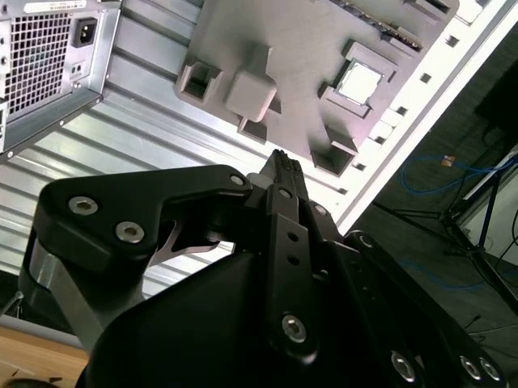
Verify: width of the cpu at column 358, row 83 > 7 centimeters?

no

